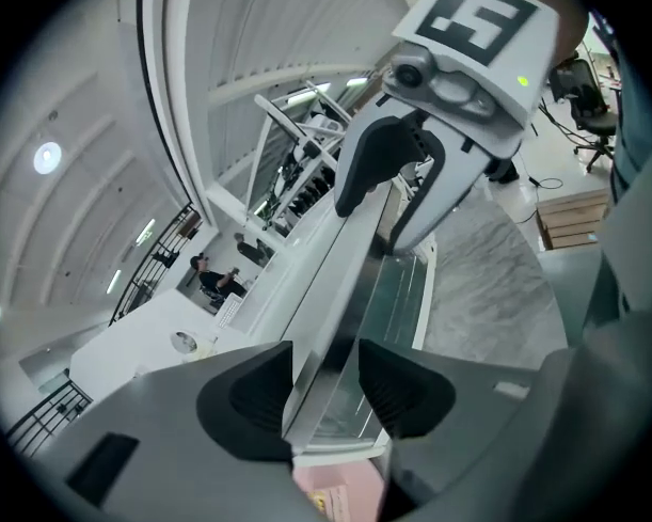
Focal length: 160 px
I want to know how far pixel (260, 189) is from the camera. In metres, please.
Approx. 2.061 m.

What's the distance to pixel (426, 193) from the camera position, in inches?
Approx. 3.6 in.

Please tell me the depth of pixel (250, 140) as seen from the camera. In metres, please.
Approx. 2.528 m.

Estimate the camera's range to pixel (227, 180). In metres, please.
Approx. 2.699 m.

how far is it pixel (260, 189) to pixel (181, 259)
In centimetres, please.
Approx. 343.7 cm.

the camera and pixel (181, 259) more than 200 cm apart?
Yes.

